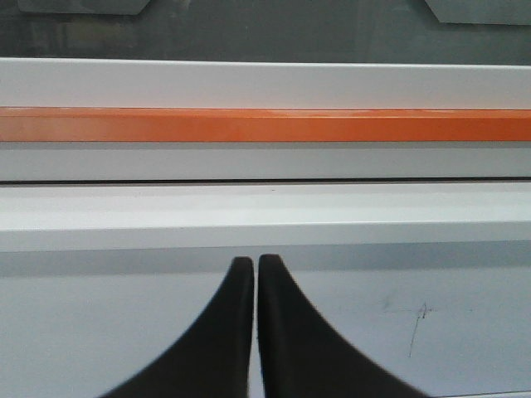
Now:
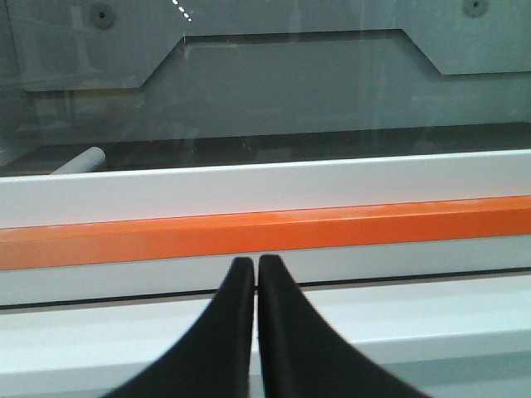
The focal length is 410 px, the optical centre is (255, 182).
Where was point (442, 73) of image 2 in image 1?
[440, 20]
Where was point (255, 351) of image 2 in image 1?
[246, 218]
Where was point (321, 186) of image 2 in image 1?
[314, 88]
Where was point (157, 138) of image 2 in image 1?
hidden
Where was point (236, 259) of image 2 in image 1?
on the gripper
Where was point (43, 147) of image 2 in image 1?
hidden
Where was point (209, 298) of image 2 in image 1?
[205, 187]
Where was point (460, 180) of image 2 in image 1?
[442, 90]
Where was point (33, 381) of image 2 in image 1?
[46, 238]
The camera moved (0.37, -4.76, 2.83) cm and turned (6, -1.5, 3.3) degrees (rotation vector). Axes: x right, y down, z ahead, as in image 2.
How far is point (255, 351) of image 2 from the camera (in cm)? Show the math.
Same point in image 1: (246, 218)
Lens distortion: small
With the camera's turn undone = (246, 218) rotated by (-6, 1.5, -3.3) degrees = (260, 262)
Shift in y = 262 - 351 = -89 px
Pixels from centre = 262 - 182 = 80 px
Depth = (focal length * move down - pixels from centre * move ahead) / shift = (410 * (-4.76) - 80 * 2.83) / (-89) = (-1951.6 - 226.4) / (-89) = -2178 / (-89) = 24.5 cm
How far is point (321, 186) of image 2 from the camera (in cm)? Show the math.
Same point in image 1: (314, 88)
Lens distortion: small
With the camera's turn undone = (314, 88) rotated by (-6, 1.5, -3.3) degrees = (320, 129)
Shift in y = 129 - 186 = -57 px
Pixels from centre = 129 - 182 = -53 px
Depth = (focal length * move down - pixels from centre * move ahead) / shift = (410 * (-4.76) - (-53) * 2.83) / (-57) = (-1951.6 - (-149.99)) / (-57) = -1801.61 / (-57) = 31.6 cm
